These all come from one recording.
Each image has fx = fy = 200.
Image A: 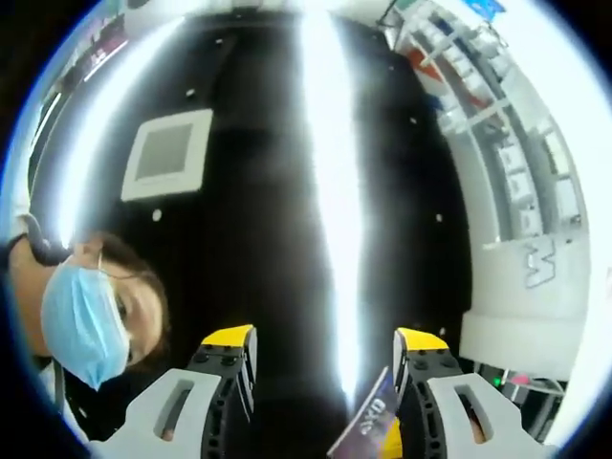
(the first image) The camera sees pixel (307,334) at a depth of one hundred seventy centimetres.
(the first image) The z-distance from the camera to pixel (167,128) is one hundred forty-two centimetres.
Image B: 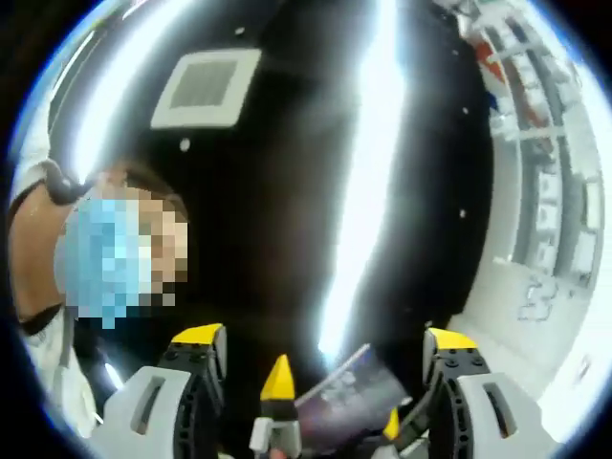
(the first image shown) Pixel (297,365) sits one hundred sixty-four centimetres from the camera.
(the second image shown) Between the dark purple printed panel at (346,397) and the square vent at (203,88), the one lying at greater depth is the square vent.
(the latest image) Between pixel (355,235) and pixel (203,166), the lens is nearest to pixel (203,166).
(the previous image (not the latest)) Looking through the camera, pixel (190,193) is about one hundred fifty centimetres away.
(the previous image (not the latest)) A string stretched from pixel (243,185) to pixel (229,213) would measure twenty-eight centimetres.
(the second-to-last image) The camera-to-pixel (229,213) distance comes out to one hundred sixty-one centimetres.
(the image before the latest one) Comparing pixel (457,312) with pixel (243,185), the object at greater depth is pixel (457,312).
